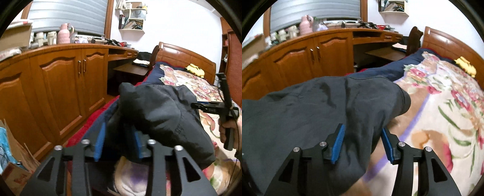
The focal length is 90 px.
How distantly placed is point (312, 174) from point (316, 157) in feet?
0.05

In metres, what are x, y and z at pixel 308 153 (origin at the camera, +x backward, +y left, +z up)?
(-0.060, 0.045, -0.044)

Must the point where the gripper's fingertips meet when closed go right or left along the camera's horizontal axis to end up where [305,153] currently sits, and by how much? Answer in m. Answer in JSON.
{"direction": "left", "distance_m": 0.048}

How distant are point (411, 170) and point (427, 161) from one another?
1.7 cm

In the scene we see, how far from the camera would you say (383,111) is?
116mm

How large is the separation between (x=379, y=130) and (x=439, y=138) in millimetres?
117

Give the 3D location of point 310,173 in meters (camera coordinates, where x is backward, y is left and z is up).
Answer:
(-0.038, 0.031, -0.045)

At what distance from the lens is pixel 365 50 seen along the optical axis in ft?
3.52

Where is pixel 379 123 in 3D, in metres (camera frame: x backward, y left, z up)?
(-0.109, -0.020, -0.028)

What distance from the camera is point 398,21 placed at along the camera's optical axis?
117.7cm

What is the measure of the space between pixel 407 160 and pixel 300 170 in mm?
75

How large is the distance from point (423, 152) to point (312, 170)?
0.279 feet

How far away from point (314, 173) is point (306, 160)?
0.079 feet

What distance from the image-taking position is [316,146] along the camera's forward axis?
65 mm

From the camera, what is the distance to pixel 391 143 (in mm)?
74

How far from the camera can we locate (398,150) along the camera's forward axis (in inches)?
2.59

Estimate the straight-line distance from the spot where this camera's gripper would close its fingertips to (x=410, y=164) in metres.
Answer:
0.09

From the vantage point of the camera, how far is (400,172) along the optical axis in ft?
0.14

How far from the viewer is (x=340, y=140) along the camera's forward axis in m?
0.09

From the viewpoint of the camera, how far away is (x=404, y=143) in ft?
0.23
